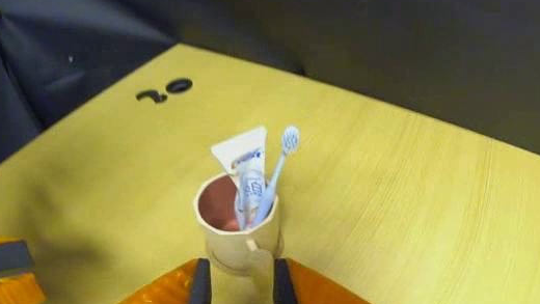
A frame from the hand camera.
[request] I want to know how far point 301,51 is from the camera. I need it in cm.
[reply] approximately 52.5 cm
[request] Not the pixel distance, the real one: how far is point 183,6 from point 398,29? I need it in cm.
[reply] approximately 39.7 cm
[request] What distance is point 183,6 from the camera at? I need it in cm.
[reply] approximately 55.8 cm
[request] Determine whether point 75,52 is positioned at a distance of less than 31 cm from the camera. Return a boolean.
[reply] false
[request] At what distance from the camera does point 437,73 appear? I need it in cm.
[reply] approximately 41.1 cm
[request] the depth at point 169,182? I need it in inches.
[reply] approximately 18.2 in
